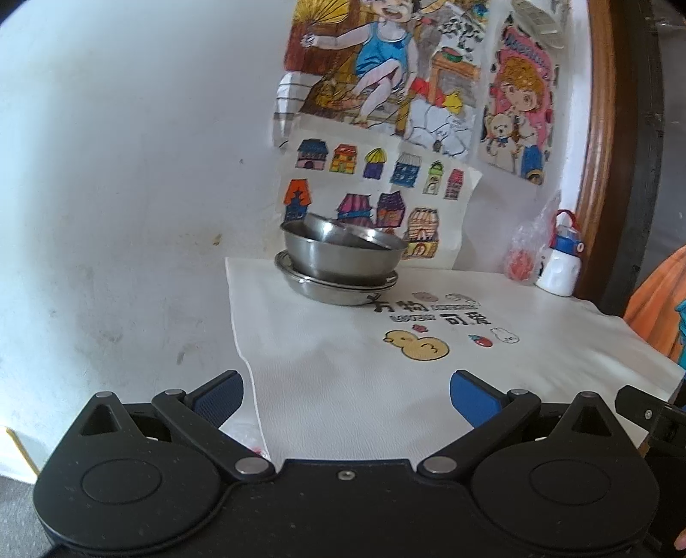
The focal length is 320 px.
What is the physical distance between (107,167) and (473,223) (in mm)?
679

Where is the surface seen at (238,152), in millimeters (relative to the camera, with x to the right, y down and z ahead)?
(-159, -209, 412)

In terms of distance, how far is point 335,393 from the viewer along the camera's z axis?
0.788 ft

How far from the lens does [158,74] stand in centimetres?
31.2

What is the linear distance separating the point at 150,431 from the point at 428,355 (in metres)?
0.278

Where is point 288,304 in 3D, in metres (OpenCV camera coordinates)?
(-0.067, 0.009, 0.363)

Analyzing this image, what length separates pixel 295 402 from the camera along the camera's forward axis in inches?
8.72

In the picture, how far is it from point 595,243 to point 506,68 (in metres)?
0.480

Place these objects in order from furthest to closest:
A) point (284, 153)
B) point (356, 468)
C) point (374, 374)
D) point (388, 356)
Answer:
point (284, 153), point (388, 356), point (374, 374), point (356, 468)

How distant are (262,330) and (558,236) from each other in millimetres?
656

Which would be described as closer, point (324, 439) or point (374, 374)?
point (324, 439)

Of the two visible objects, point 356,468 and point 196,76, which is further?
point 196,76

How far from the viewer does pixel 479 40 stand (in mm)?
448

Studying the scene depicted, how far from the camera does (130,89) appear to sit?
305 millimetres

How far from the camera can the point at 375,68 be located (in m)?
0.421

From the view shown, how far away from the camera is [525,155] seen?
60.8cm

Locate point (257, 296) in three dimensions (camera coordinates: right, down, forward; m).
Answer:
(-0.106, 0.000, 0.369)

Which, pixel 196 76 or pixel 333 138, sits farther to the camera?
pixel 333 138

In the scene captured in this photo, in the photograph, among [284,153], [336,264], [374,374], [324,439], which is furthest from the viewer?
[284,153]

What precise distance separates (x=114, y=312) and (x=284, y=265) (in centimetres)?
32.0

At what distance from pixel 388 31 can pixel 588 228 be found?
25.36 inches

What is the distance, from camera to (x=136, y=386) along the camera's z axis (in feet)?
1.612

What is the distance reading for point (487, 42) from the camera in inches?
17.90
